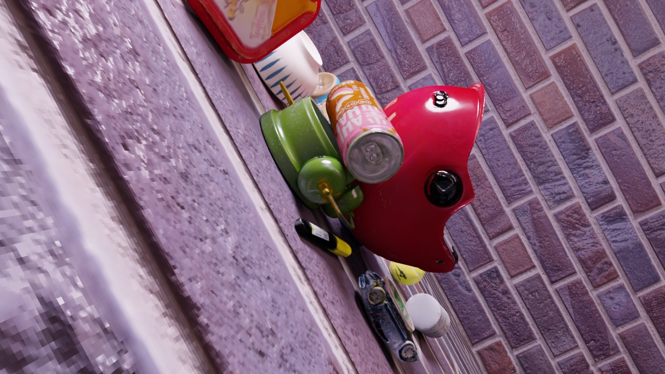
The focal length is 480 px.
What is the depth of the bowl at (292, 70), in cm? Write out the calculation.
Edge pixels: (267, 87), (319, 52)
Physical size across the line of sight ≈ 8.5 cm
Size in pixels = √((319 - 267)² + (87 - 52)²) = 63 px
Distance = focal length · physical size / size in pixels = 480 · 8.5 / 63 = 64.8 cm
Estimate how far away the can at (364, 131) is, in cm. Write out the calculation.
Edge pixels: (335, 85), (390, 178)
Physical size across the line of sight ≈ 11.3 cm
Size in pixels = √((390 - 335)² + (178 - 85)²) = 108 px
Distance = focal length · physical size / size in pixels = 480 · 11.3 / 108 = 50.2 cm
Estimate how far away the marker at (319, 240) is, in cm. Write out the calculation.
Edge pixels: (294, 222), (351, 253)
Physical size across the line of sight ≈ 6.2 cm
Size in pixels = √((351 - 294)² + (253 - 222)²) = 65 px
Distance = focal length · physical size / size in pixels = 480 · 6.2 / 65 = 45.8 cm
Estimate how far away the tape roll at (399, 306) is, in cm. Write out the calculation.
Edge pixels: (385, 276), (414, 330)
Physical size across the line of sight ≈ 8.9 cm
Size in pixels = √((414 - 385)² + (330 - 276)²) = 61 px
Distance = focal length · physical size / size in pixels = 480 · 8.9 / 61 = 70.0 cm
